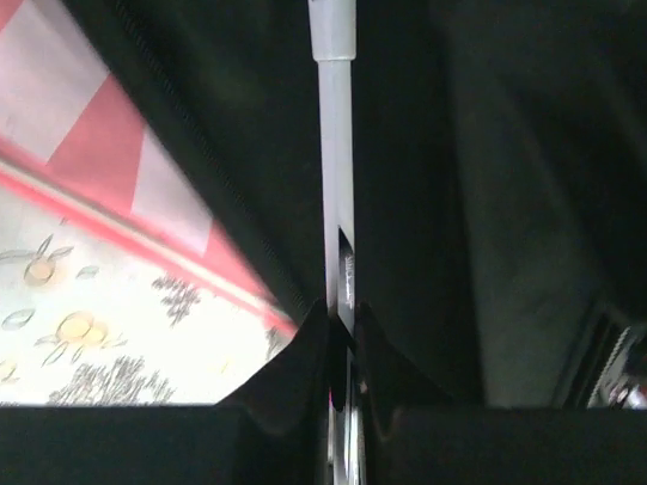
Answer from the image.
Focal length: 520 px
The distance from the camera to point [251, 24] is 17.5 cm.
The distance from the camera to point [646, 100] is 7.9 cm.
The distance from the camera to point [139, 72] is 16.5 cm.
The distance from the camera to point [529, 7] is 8.9 cm.
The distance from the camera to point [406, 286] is 24.2 cm.
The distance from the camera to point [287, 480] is 5.0 cm.
